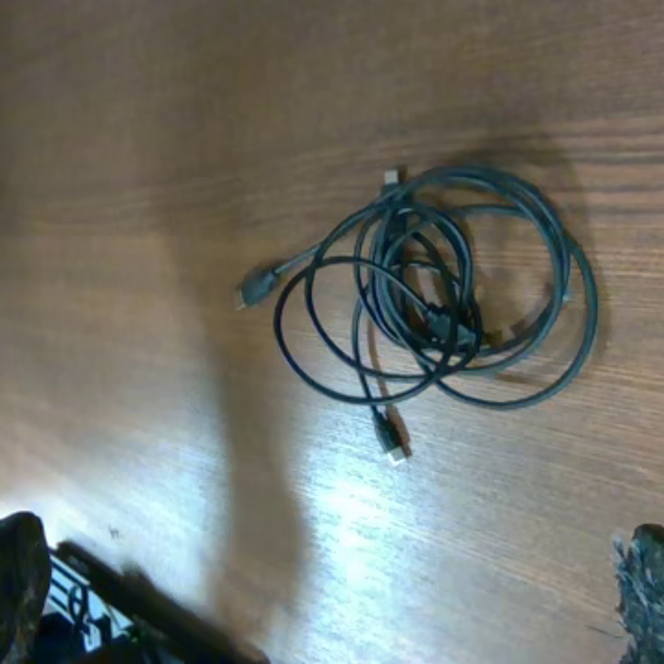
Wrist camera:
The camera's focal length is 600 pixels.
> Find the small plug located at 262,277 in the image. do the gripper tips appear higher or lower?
Lower
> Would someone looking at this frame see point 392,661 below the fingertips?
Yes
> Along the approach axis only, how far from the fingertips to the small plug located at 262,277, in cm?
28.2 cm
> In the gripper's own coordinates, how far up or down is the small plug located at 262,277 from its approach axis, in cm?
Down by 5.4 cm
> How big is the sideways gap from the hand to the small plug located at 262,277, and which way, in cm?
Left by 5.1 cm
